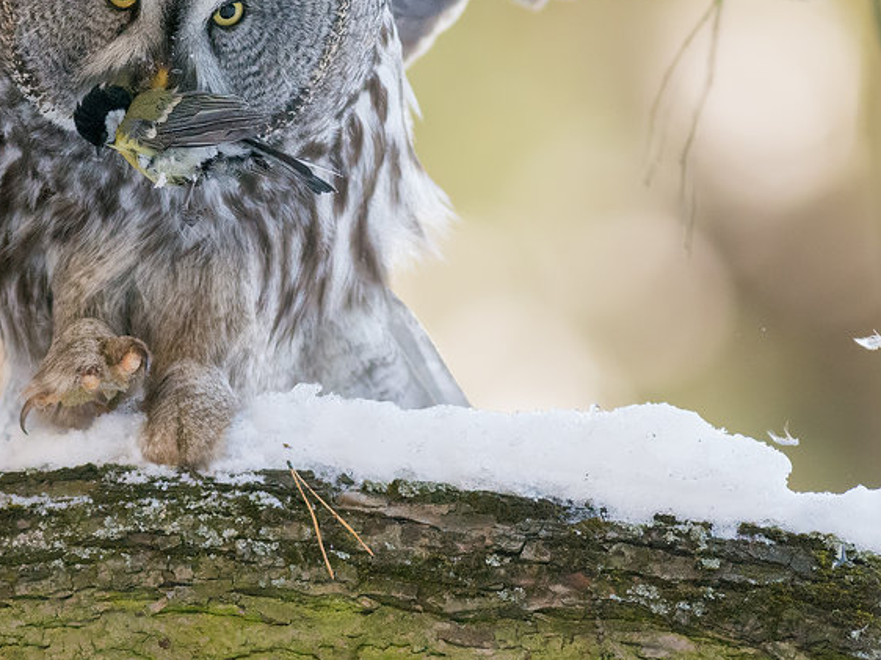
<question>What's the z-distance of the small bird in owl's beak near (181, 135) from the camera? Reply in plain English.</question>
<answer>I'd estimate 93 centimeters.</answer>
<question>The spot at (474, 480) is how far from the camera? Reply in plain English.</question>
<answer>Depth: 87 centimeters.</answer>
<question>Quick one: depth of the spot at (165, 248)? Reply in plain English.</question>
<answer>Around 102 centimeters.</answer>
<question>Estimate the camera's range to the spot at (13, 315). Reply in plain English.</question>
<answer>The spot at (13, 315) sits about 107 centimeters away.</answer>
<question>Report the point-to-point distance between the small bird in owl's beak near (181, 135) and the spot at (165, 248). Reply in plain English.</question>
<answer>It comes to 10 centimeters.</answer>
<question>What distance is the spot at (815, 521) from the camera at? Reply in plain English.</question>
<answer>85 centimeters, roughly.</answer>
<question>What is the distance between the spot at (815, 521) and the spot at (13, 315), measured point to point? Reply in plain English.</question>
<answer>About 42 centimeters, straight-line.</answer>
